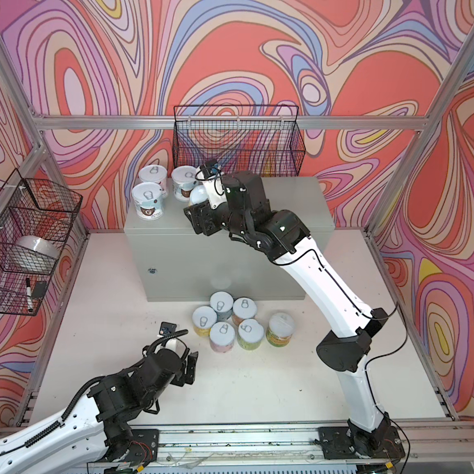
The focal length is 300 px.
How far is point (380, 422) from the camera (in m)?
0.65
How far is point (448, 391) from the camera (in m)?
0.88
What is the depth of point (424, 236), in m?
0.97
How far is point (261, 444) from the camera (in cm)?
76.5
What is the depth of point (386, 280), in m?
1.11
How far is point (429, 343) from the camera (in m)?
0.96
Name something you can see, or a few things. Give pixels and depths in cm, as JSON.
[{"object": "aluminium base rail", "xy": [269, 457], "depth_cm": 74.2}]
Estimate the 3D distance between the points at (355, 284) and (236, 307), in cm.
45.8
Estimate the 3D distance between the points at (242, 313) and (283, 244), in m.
0.48
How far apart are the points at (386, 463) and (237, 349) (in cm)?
45.2
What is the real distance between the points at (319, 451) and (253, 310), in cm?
39.4
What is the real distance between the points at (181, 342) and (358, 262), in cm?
80.0
